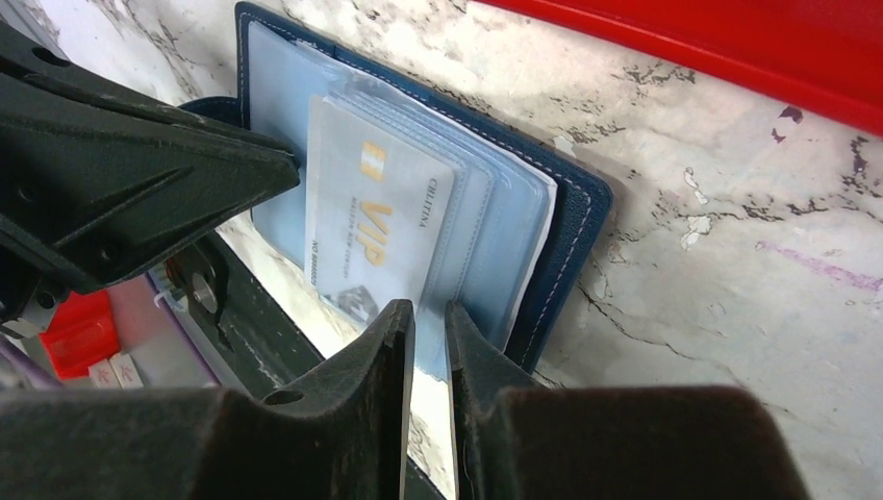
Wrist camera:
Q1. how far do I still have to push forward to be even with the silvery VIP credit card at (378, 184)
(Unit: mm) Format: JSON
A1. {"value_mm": 26}

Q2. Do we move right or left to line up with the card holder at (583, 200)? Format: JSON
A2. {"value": "right"}

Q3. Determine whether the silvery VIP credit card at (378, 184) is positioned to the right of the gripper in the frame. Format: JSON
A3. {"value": false}

